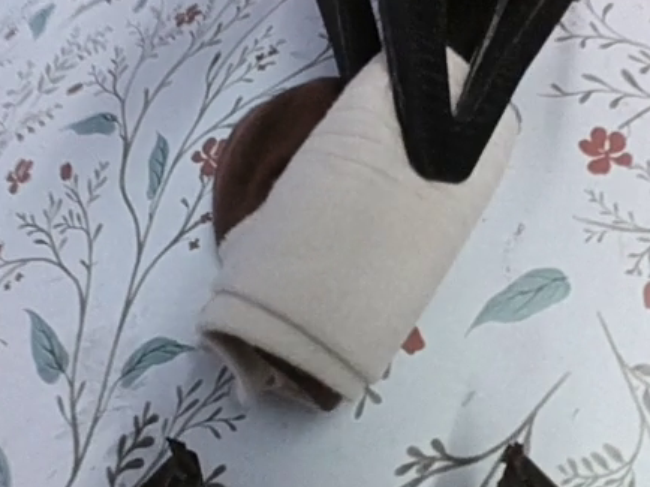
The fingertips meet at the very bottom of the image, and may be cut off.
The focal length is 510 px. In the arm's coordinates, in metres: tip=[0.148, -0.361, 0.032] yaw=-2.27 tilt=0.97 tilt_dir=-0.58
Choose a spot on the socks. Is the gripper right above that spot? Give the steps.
Socks: pixel (336, 247)
Spot straight below the gripper: (366, 482)
Gap right in the picture ~ 0.000 m
Gap up in the picture ~ 0.045 m
Picture right, in the arm's axes = (cos(yaw), sin(yaw)) = (cos(-2.27), sin(-2.27)) = (-0.644, -0.765)
Picture up, in the arm's axes = (-sin(yaw), cos(yaw)) = (0.765, -0.644)
Move = gap right * picture right + gap up * picture up = 0.000 * (-0.644, -0.765) + 0.045 * (0.765, -0.644) = (0.034, -0.029) m
Target = tip + move = (0.148, -0.361) + (0.034, -0.029) = (0.182, -0.390) m
Distance to move = sqrt(0.034**2 + (-0.029)**2) = 0.045 m
Lined up (within 0.02 m)? 0.045 >= 0.02, so no
